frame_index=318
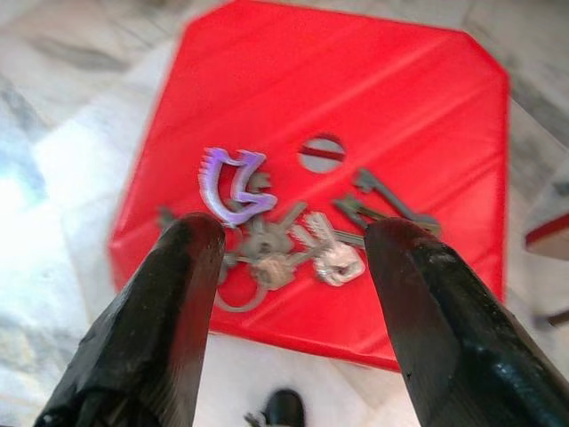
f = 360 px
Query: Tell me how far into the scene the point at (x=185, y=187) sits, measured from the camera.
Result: 10.0 inches
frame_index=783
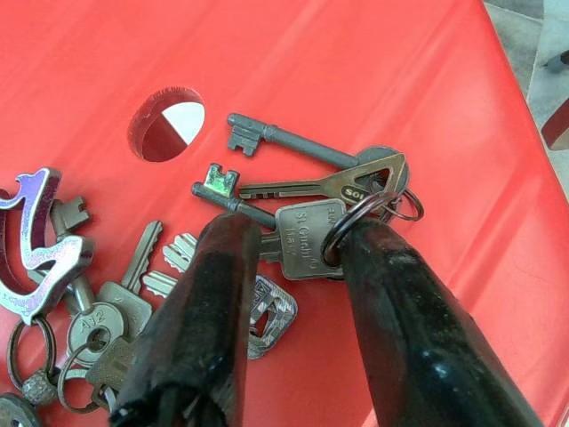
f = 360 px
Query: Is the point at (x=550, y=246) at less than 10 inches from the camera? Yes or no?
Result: yes
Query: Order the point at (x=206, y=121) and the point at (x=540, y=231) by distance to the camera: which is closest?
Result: the point at (x=540, y=231)
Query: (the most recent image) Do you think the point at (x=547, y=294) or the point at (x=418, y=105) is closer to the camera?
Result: the point at (x=547, y=294)
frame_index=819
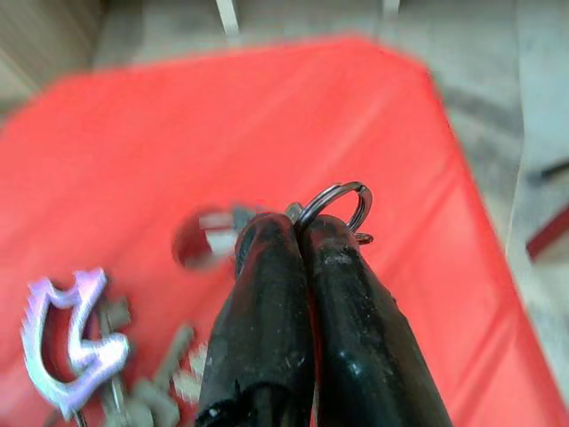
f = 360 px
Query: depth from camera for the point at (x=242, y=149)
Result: 7.3 inches
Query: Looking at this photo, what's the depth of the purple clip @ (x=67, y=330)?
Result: 5.9 inches
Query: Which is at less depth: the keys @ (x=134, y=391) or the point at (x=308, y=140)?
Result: the keys @ (x=134, y=391)
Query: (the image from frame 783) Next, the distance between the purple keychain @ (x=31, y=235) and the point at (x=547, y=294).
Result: 6.4 inches
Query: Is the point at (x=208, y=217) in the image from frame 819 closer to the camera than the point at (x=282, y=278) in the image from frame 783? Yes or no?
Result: no
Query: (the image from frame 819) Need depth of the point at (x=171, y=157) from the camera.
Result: 7.5 inches
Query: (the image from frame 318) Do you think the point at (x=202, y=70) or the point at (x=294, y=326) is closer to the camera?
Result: the point at (x=294, y=326)
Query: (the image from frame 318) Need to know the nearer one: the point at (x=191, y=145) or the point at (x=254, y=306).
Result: the point at (x=254, y=306)
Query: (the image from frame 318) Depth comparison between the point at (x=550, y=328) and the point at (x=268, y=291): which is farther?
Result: the point at (x=550, y=328)
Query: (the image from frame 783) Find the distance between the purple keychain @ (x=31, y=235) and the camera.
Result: 4.6 inches
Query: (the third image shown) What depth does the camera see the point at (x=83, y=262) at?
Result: 6.6 inches
